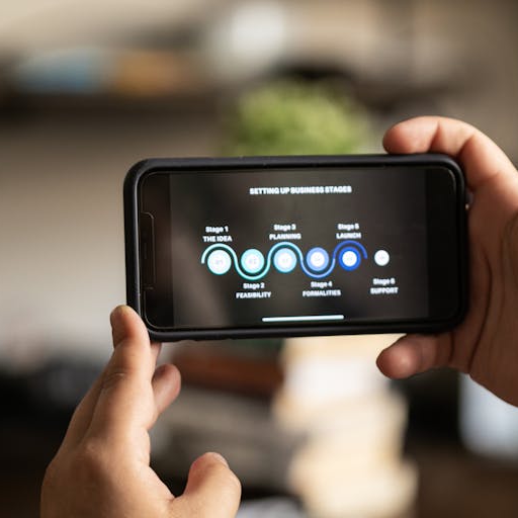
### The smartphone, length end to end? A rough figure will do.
Approximately 15 centimeters

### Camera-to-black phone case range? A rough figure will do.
Approximately 67 centimeters

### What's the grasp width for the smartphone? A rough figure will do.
Approximately 8 centimeters

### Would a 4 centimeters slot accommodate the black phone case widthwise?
No

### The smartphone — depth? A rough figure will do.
Approximately 68 centimeters

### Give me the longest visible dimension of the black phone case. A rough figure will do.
Approximately 15 centimeters

